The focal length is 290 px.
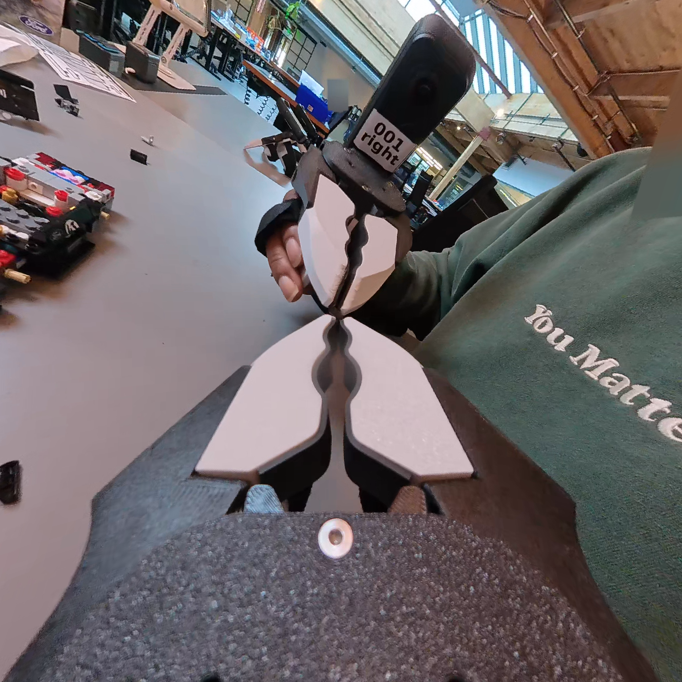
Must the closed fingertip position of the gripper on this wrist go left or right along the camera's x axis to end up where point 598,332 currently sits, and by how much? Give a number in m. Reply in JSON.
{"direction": "right", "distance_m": 0.164}

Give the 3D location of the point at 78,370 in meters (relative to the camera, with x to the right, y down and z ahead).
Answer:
(-0.140, 0.016, 0.152)

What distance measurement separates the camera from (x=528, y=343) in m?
0.212

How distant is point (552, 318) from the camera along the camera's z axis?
0.208 meters

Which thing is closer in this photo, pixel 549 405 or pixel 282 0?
pixel 549 405

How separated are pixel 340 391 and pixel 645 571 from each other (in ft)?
0.653

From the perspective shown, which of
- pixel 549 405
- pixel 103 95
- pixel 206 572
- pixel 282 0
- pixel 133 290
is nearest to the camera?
pixel 206 572

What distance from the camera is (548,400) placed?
18.1 cm

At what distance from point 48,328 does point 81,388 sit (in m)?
0.043

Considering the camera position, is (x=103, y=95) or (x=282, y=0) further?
(x=282, y=0)

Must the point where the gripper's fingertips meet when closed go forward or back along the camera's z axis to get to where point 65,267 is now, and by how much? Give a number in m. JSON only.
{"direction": "forward", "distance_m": 0.045}

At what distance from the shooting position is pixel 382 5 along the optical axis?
4.755 meters

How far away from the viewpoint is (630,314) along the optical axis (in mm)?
173

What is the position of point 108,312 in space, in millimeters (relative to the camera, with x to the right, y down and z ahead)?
(-150, -19, 185)

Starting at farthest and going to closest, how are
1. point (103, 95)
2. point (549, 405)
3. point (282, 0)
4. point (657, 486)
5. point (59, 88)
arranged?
1. point (282, 0)
2. point (103, 95)
3. point (59, 88)
4. point (549, 405)
5. point (657, 486)

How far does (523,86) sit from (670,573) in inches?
287.91

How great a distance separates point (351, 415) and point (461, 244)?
1.211 feet

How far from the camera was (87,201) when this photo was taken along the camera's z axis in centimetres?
20.1

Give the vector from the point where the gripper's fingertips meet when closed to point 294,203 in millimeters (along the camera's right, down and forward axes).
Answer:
(-26, -71, 25)

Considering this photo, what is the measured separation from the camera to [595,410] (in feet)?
0.524

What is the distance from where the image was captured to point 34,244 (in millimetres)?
160

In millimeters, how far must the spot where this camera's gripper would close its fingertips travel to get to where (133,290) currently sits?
165

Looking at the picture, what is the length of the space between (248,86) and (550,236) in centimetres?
305.0

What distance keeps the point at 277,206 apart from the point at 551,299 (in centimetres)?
20.8

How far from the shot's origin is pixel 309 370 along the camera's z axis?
3.63 inches

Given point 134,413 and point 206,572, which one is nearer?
point 206,572

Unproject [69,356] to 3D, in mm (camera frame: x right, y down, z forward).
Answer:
(-147, 9, 155)
